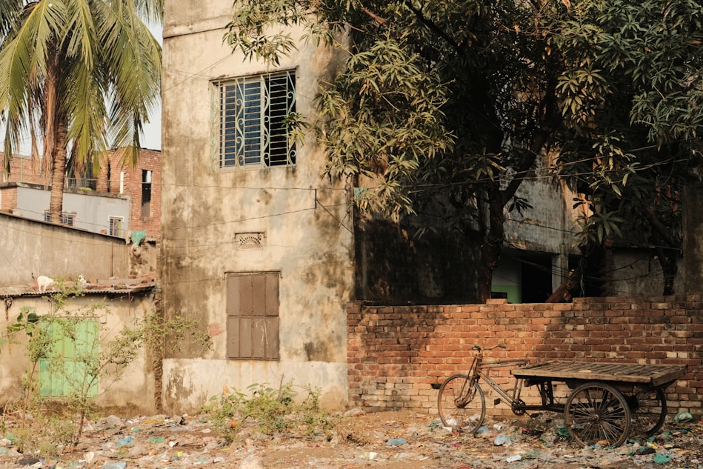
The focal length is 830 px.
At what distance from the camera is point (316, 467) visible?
869 centimetres

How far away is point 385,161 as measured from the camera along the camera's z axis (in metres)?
12.4

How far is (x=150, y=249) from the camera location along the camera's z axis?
55.0 feet

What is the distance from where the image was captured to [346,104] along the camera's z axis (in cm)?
1116

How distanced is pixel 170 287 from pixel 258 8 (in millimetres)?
4857

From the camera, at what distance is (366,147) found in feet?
35.5

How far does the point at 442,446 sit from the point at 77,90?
36.5 ft

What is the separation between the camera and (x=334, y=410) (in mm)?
11862

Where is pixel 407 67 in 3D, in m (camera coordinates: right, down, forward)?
(0.72, -2.13, 10.60)

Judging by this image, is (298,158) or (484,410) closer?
(484,410)

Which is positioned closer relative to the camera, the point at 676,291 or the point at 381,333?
the point at 381,333

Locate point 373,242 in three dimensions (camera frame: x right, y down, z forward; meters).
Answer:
(0.33, 0.12, 12.33)

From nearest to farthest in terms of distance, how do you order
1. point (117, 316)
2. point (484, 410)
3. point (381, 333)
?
point (484, 410)
point (381, 333)
point (117, 316)

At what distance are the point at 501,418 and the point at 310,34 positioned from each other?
20.1ft

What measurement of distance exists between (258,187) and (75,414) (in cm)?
488

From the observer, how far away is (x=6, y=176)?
56.0ft

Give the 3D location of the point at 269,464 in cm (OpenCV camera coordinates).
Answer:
(-88, 247, 894)

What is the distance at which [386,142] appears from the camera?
35.2ft

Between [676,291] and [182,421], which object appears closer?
[182,421]

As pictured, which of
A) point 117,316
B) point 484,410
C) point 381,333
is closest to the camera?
point 484,410

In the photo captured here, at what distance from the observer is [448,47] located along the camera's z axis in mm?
11443

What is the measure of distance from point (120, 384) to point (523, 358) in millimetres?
6672

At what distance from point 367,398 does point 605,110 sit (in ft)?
16.5
